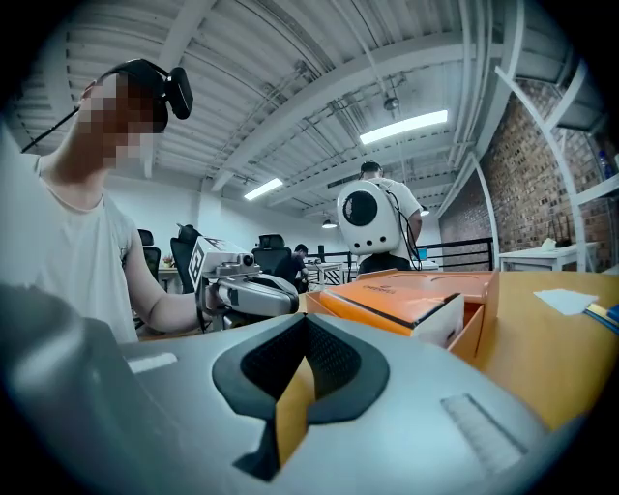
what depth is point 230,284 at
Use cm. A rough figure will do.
Approximately 16 centimetres.
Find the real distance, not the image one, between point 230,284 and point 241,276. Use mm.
Approximately 35 millimetres.
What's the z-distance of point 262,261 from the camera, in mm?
Approximately 1377 millimetres.
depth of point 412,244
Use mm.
Approximately 579 millimetres.
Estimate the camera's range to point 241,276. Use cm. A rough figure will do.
Approximately 19 centimetres.
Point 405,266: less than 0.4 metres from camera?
No.
